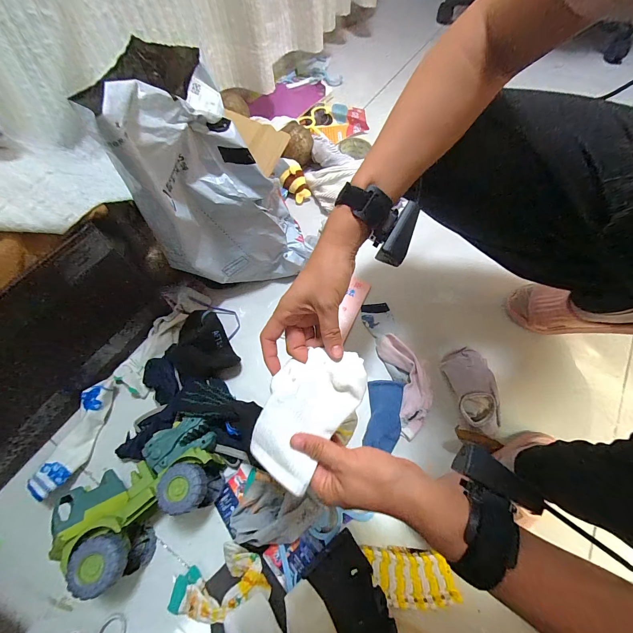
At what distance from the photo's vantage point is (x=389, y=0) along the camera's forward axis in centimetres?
132.9

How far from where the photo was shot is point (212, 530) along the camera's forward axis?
18.16 inches

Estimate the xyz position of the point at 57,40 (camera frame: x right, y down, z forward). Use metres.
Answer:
(-0.366, -0.391, 0.430)

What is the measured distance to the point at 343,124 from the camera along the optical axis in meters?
0.872

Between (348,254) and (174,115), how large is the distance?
11.14 inches

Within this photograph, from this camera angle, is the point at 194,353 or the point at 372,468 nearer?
the point at 372,468

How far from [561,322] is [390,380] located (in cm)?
32.6

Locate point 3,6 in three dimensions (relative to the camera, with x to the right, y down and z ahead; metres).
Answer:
(-0.404, -0.401, 0.392)

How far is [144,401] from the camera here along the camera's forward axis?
21.53 inches

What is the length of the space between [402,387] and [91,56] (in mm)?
748

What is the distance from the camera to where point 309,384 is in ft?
1.053

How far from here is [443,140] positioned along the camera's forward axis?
31.5 centimetres

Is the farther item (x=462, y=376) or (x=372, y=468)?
(x=462, y=376)

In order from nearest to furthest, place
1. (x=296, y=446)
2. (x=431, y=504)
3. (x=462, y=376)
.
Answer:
(x=431, y=504), (x=296, y=446), (x=462, y=376)

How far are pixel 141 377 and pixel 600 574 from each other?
2.070 feet

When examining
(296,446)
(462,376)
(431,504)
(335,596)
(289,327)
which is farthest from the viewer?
(462,376)

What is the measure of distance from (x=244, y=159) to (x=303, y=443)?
1.323 feet

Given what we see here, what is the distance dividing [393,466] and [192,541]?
14.46 inches

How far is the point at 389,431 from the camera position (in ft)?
1.625

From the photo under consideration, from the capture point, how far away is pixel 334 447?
0.286m

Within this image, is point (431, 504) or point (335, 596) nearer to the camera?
point (431, 504)

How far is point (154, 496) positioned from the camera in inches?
15.79

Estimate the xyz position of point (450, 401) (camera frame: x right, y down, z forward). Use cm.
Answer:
(24.2, 15.2, 54.5)
